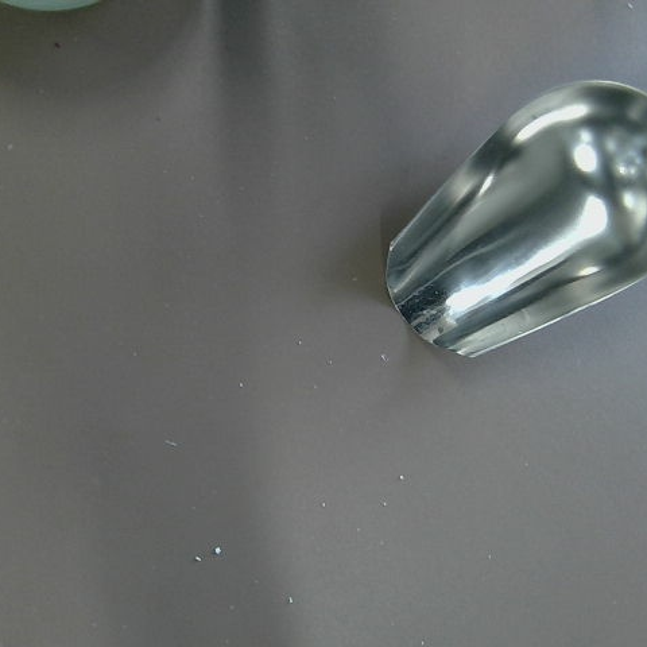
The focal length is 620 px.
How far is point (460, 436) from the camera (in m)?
0.324
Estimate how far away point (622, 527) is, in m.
0.324
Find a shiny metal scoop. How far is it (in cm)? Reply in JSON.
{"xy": [543, 217], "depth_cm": 29.8}
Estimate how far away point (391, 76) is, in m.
0.324
